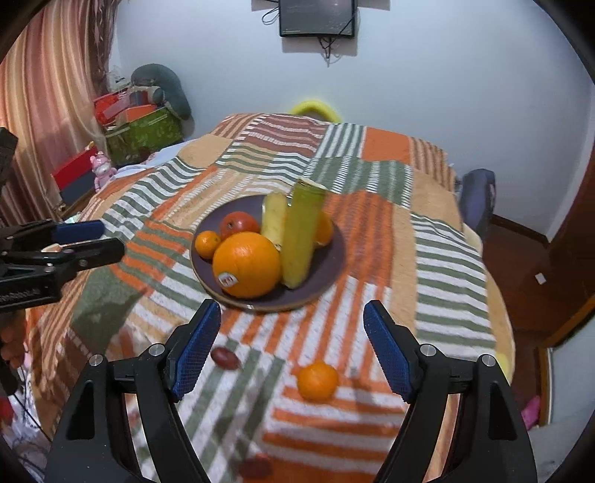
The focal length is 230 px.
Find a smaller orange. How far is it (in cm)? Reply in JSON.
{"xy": [207, 242], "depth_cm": 25.4}
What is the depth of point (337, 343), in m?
0.21
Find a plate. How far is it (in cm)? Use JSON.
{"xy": [325, 267], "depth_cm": 26.8}
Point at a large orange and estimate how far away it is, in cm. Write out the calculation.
Location: (246, 262)
Endpoints: (212, 269), (280, 261)
Apparent size = √((280 − 212)² + (269 − 261)²) = 68 px
True size ≈ 6.5 cm
Depth = focal length × true size ÷ apparent size = 230 × 6.5 ÷ 68 = 22.0 cm
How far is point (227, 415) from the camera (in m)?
0.16
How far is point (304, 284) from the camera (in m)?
0.26
